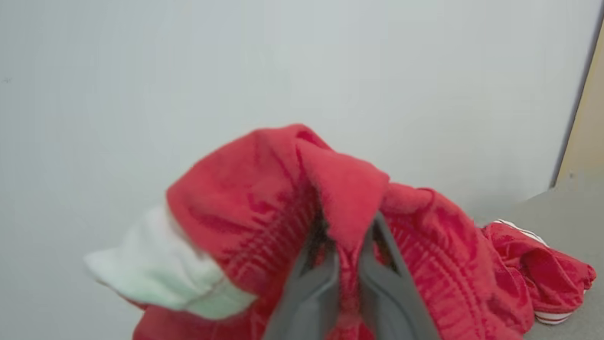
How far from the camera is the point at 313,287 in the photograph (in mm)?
77

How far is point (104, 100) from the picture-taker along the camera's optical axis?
476 millimetres

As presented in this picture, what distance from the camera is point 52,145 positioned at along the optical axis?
1.496ft

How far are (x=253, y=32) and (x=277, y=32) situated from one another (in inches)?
1.62

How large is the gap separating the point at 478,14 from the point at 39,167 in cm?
92.3

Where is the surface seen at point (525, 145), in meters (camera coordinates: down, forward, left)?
(-0.091, 1.260, -0.798)

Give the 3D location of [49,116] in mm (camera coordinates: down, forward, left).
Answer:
(-61, 447, 286)

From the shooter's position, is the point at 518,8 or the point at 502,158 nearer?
the point at 518,8

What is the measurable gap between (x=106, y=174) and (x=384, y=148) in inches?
21.17

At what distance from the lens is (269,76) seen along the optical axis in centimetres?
59.9

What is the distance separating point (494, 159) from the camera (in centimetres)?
114.2

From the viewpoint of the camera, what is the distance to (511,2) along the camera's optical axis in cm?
94.8

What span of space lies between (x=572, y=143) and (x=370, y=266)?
1.70 metres

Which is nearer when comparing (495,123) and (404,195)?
(404,195)

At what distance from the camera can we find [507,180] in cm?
124.9

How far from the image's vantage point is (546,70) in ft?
3.89

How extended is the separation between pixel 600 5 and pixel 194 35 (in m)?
1.59

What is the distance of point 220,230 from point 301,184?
24mm

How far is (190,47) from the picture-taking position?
517 millimetres

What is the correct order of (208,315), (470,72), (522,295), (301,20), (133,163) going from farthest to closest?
(470,72)
(301,20)
(133,163)
(522,295)
(208,315)

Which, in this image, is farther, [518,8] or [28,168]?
[518,8]

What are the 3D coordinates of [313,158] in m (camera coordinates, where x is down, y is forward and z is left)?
(-0.003, 0.095, -0.003)

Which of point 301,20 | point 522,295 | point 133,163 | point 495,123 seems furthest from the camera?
point 495,123
